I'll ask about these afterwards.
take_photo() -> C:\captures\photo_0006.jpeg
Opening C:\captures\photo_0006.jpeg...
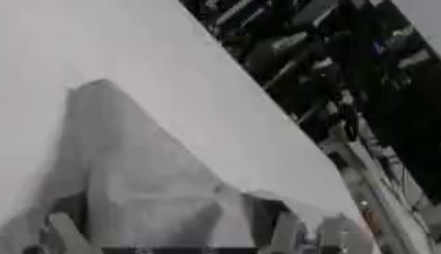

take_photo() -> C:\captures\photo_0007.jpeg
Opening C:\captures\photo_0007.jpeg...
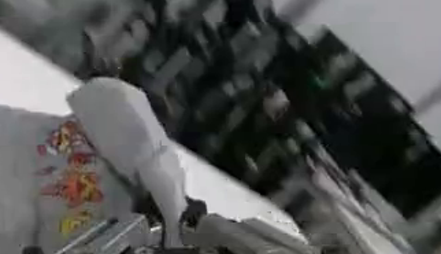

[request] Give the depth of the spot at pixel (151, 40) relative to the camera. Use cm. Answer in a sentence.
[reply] I'd estimate 102.8 centimeters.
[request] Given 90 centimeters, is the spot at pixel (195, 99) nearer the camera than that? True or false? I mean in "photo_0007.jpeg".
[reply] False
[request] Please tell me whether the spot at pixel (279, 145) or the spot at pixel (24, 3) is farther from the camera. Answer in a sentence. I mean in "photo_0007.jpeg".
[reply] The more distant is the spot at pixel (279, 145).
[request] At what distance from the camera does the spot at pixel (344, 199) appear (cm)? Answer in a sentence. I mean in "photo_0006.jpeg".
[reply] I'd say 86.4 centimeters.
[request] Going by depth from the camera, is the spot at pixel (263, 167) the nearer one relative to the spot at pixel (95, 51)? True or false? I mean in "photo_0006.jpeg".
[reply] False
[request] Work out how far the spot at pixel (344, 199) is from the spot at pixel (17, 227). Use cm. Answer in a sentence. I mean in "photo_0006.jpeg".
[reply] It's about 75.5 centimeters.
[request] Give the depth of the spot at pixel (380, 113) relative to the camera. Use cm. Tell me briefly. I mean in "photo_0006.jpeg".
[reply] Around 195.9 centimeters.
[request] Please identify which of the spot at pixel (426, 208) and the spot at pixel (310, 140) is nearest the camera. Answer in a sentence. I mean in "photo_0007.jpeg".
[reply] It's the spot at pixel (310, 140).
